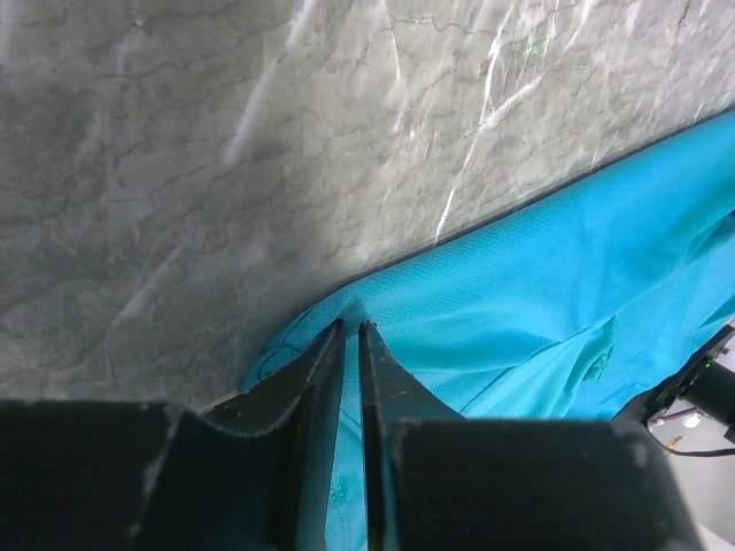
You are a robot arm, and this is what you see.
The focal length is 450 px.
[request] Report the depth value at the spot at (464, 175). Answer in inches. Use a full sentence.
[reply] The spot at (464, 175) is at a depth of 6.0 inches.
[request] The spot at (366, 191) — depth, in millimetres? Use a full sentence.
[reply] The spot at (366, 191) appears at a camera distance of 130 millimetres.
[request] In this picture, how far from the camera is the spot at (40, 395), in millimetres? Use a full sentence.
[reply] The range from the camera to the spot at (40, 395) is 104 millimetres.
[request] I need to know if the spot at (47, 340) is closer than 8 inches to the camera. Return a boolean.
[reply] true
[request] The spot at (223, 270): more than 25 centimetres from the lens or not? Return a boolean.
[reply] false
